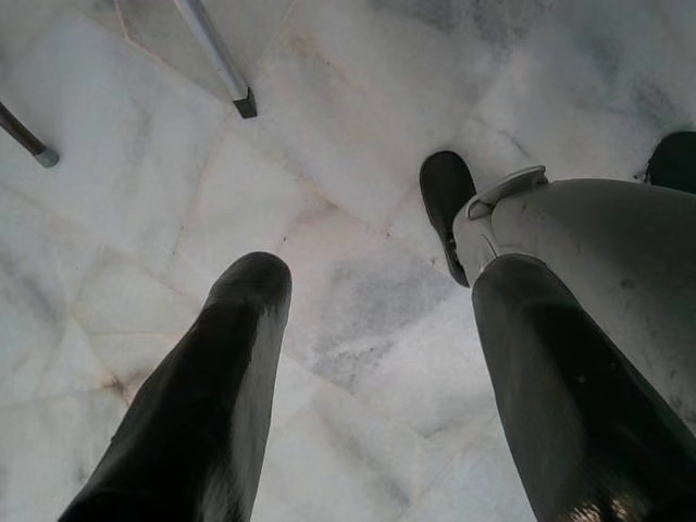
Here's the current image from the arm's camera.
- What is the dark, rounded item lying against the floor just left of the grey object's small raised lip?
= It looks like a black shoe.
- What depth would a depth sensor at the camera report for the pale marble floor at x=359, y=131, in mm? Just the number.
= 588
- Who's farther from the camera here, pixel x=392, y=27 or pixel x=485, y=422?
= pixel x=485, y=422
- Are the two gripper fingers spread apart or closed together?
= They are spread apart, with a wide gap between them.
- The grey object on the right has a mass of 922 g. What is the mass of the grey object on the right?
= 922 g
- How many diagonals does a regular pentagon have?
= Five diagonals
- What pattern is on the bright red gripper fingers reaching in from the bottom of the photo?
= The gripper fingers are not bright red; they are black and look plain.
